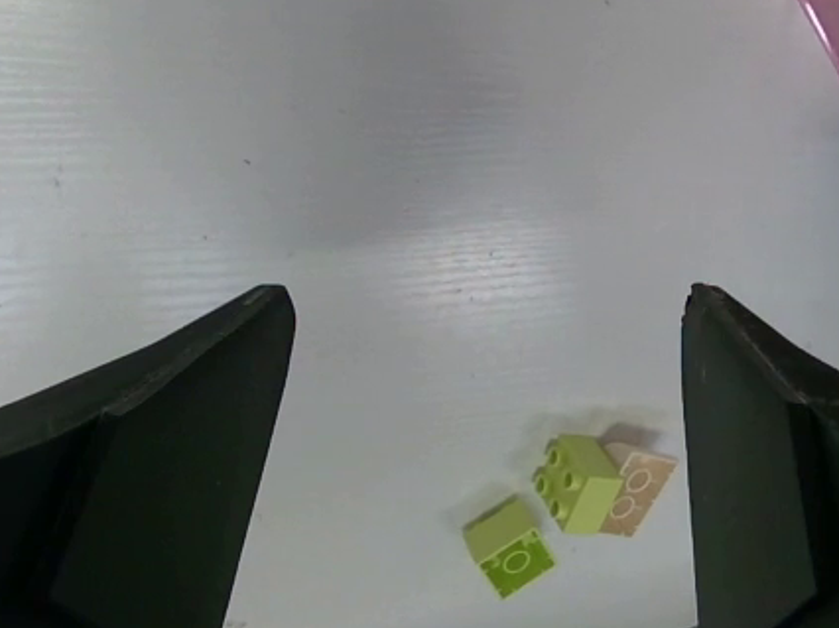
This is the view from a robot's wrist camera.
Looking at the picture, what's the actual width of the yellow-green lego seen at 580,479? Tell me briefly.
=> The yellow-green lego seen at 580,479: about 35 mm.
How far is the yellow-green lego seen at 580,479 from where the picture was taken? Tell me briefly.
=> 338 mm from the camera.
